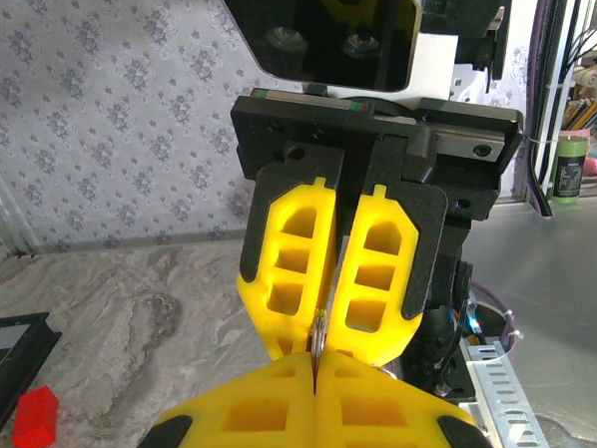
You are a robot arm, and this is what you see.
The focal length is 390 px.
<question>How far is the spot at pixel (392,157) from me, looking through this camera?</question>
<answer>about 121 mm</answer>
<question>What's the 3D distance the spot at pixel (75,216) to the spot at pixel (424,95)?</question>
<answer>about 847 mm</answer>
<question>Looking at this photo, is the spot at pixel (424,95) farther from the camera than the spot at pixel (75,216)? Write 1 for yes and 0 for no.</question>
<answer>0</answer>
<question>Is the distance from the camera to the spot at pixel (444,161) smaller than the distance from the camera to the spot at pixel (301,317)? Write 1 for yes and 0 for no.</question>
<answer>0</answer>
